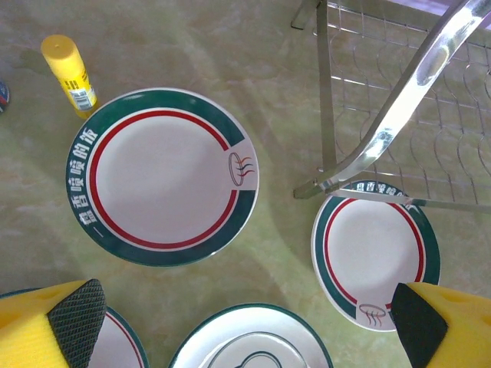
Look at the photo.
The yellow glue stick seen at x=58, y=49 — depth? Use cm. Round it. Number only. 24
is the plate seen at x=163, y=170 thinner than 30 centimeters across yes
Measured side to side, is the yellow glue stick seen at x=58, y=49 larger than 1.1 centimeters? yes
